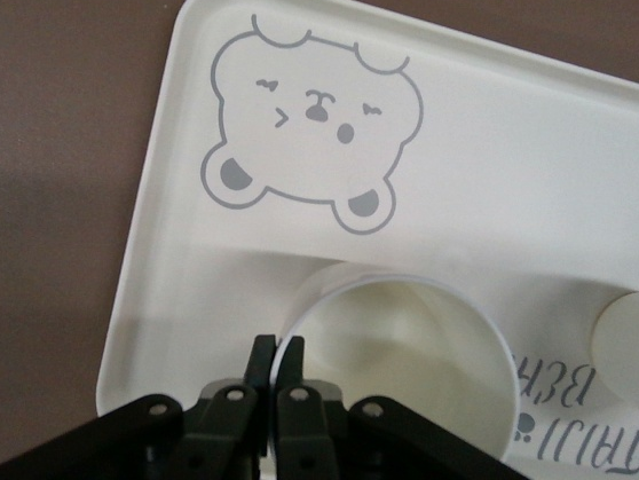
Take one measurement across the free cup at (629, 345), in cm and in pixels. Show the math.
True span ≈ 5.3 cm
Opposite edges: (629, 294), (629, 402)
Span in pixels = 402 − 294 = 108 px
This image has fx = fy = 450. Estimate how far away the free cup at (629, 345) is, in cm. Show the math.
Depth = focal length × true span / span in pixels = 450 × 5.3 / 108 = 22.1 cm
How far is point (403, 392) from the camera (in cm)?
19.5
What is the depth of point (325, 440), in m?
0.095
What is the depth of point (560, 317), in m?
0.231
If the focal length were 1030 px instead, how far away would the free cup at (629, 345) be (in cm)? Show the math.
Depth = focal length × true span / span in pixels = 1030 × 5.3 / 108 = 50.5 cm
